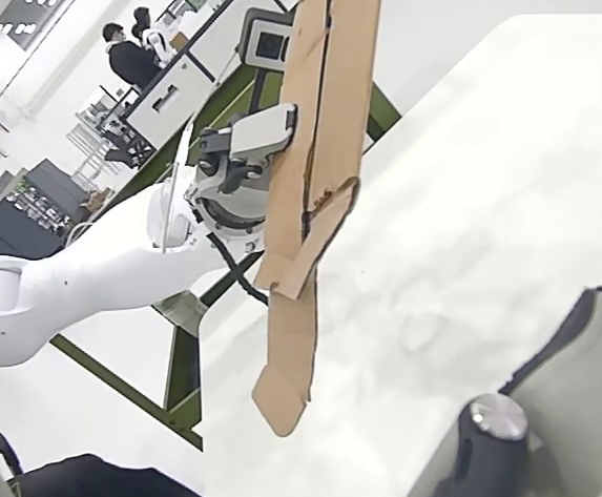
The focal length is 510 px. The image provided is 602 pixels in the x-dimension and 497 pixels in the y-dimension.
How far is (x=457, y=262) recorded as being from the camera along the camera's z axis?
0.449 metres

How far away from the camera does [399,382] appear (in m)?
0.404

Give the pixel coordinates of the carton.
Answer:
(327, 78)

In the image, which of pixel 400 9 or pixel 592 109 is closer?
pixel 592 109

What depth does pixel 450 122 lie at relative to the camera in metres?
0.618

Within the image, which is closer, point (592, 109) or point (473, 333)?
point (473, 333)

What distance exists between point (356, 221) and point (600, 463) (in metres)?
0.549

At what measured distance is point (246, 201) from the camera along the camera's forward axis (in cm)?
35.0

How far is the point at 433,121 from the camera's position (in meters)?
0.648

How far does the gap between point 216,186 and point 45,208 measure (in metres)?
4.900

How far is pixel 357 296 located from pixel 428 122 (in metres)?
0.261

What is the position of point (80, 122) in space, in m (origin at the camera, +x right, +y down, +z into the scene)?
(-2.560, -1.415, 5.495)

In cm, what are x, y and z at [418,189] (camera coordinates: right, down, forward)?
(11.9, -6.1, 57.1)

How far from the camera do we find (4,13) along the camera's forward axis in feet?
18.385

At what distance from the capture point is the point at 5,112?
5.448 meters

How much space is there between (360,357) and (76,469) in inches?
27.92

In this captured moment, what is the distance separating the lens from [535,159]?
464 mm

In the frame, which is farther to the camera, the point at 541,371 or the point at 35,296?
the point at 35,296
